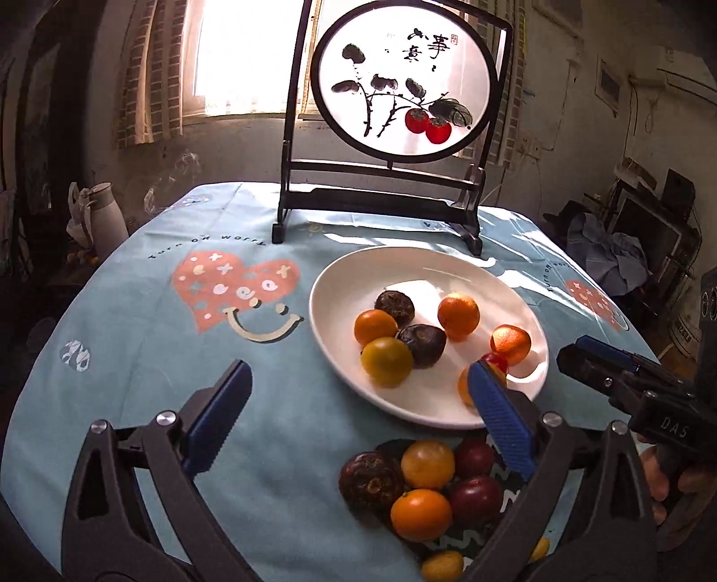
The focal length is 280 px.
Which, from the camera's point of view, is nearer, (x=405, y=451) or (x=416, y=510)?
(x=416, y=510)

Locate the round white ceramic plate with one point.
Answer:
(341,358)

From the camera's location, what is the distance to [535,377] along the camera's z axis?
209 mm

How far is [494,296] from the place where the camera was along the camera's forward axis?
1.068 feet

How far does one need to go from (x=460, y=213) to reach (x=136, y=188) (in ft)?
4.169

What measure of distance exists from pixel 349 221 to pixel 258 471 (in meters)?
0.417

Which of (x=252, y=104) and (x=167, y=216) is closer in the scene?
(x=167, y=216)

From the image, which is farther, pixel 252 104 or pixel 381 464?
pixel 252 104

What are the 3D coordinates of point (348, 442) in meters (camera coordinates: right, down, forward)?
(-0.007, 0.116, 0.177)

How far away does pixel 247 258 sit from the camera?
13.26 inches

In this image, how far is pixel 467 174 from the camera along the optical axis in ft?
1.579

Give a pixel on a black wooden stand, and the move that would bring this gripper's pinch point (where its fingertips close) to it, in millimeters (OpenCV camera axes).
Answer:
(403, 81), offset (71, -353, 212)

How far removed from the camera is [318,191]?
1.441 feet

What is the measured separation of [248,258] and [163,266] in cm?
11.6

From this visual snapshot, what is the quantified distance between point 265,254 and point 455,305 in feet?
0.810

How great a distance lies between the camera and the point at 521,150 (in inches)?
38.82

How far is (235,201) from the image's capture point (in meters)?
0.495

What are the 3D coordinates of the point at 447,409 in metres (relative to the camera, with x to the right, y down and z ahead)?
(0.073, 0.103, 0.201)

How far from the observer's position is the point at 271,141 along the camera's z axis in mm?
901
